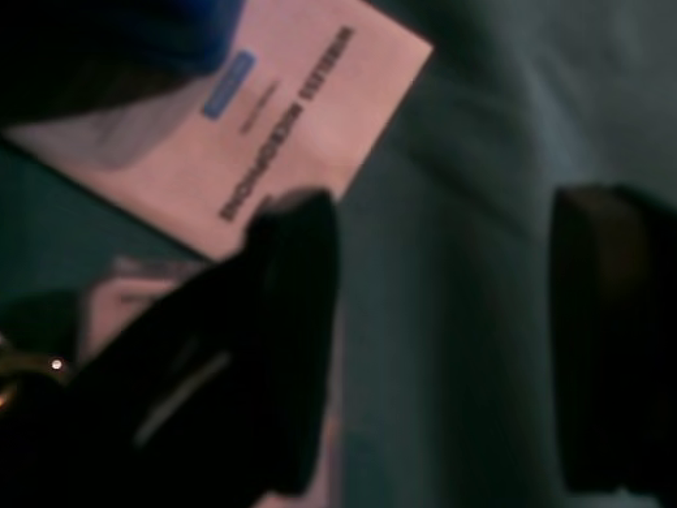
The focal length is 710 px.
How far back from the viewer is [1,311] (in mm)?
156

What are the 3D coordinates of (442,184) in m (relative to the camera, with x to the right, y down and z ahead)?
(0.025, -0.016, 0.168)

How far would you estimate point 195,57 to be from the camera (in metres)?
0.152

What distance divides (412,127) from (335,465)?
80mm

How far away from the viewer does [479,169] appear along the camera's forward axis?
6.63 inches

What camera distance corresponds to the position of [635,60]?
0.587ft

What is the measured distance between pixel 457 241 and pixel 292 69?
5.4 centimetres

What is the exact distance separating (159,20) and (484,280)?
0.085 m

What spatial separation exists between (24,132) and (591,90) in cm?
13.0

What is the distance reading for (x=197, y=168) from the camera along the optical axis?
0.164m

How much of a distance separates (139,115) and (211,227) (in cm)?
2.8

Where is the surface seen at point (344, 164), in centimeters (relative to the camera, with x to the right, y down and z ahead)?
(0.2, -2.0, 16.7)

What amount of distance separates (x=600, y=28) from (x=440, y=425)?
11.0 centimetres

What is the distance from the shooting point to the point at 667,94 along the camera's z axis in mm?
178

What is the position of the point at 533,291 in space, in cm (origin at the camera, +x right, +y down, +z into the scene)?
(4.6, 0.9, 16.2)

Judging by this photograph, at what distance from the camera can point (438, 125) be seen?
0.170 meters

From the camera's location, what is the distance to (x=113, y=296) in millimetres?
144

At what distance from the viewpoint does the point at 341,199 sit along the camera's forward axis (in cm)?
16.6
